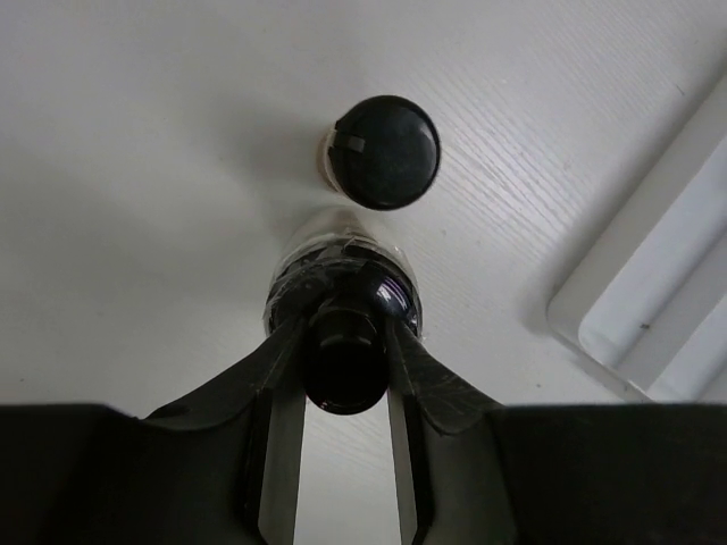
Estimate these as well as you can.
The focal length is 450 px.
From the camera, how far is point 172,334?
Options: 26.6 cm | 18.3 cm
26.6 cm
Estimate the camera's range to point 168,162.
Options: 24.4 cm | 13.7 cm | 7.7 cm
24.4 cm
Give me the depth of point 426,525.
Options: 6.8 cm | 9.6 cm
6.8 cm
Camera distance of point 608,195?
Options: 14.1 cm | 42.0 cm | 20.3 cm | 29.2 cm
29.2 cm
